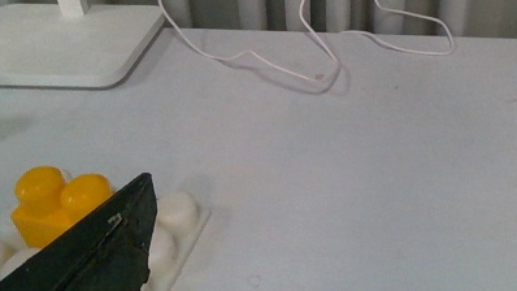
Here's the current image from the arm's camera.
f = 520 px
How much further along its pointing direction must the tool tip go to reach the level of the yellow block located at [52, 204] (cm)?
14.1 centimeters
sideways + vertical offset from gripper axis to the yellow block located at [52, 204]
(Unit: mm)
159 millimeters left, 145 millimeters down
